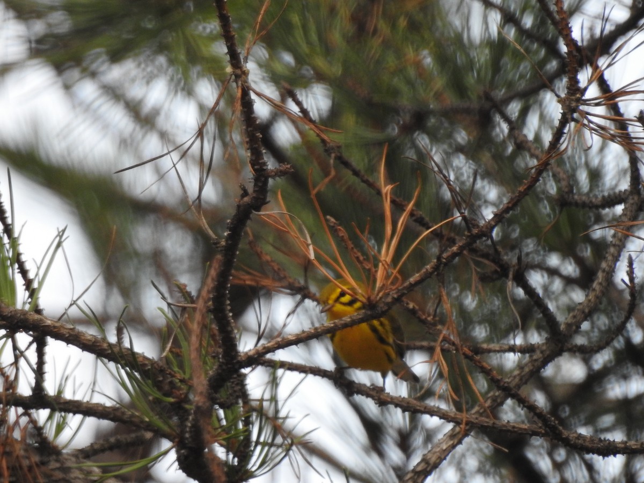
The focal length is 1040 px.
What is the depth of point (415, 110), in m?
0.720
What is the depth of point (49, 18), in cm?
66.6
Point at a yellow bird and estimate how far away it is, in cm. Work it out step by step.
Pixel: (365, 335)
Edge pixels: (322, 290), (409, 382)
Size in the image = sqrt((409 - 322)^2 + (382 - 290)^2) = 127 px
True size ≈ 9.8 cm
Distance from the camera = focal length * true size / size in the image = 1040 * 9.8 / 127 = 80.3 cm
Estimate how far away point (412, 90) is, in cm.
72.6
